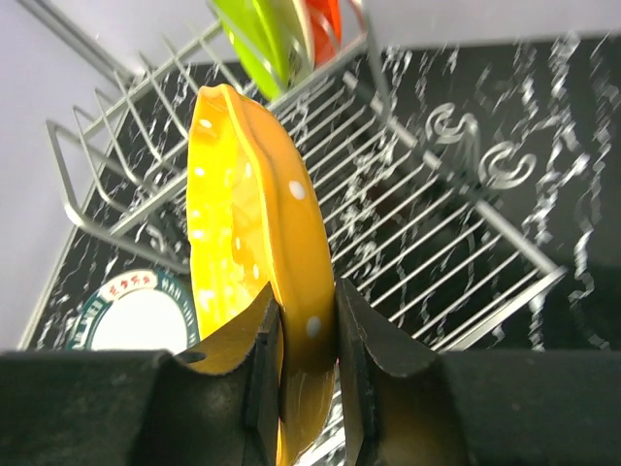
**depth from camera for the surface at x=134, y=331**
485 millimetres

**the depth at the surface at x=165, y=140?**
670 millimetres

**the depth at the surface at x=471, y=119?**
484 millimetres

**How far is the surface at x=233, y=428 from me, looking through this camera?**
61 millimetres

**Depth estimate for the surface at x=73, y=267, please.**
642 millimetres

